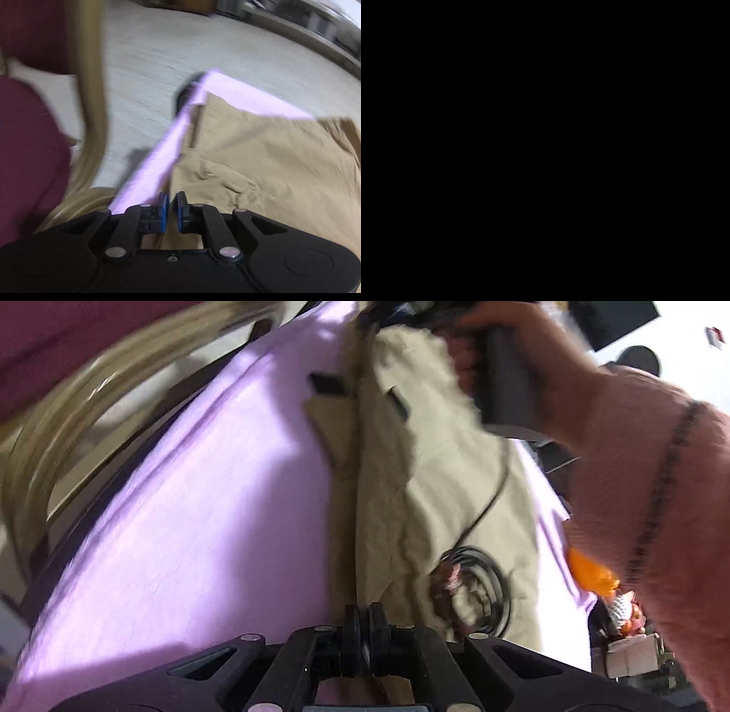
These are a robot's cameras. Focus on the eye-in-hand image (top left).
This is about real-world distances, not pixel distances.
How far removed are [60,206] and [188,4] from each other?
198.7 cm

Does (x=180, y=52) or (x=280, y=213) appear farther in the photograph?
(x=180, y=52)

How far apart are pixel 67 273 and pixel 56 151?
0.15 meters

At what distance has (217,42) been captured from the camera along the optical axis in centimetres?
119.5

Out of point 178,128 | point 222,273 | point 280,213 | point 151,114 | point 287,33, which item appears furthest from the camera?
point 287,33

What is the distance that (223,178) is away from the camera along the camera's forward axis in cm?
14.7

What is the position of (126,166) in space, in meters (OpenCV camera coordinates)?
(-0.179, 0.065, 0.633)

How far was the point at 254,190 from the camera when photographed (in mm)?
145

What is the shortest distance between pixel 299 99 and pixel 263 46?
61.1cm

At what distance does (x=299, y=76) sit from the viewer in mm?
1031

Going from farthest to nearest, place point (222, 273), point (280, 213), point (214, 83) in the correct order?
point (214, 83) → point (280, 213) → point (222, 273)

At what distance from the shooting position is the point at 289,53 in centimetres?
122.7

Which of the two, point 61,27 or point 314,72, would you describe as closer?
point 61,27

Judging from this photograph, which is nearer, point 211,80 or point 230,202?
point 230,202

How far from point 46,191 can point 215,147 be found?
0.17m

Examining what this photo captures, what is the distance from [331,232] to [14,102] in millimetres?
371

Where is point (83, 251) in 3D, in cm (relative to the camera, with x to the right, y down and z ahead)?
(-3.2, 3.5, 5.2)

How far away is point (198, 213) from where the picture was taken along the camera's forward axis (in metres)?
0.09

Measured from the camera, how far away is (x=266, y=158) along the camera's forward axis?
0.617 feet

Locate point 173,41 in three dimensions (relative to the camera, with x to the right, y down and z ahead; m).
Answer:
(-0.044, -0.713, 1.183)

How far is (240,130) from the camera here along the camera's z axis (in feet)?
0.69

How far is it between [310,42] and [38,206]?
7.156ft

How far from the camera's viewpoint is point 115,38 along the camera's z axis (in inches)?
48.48
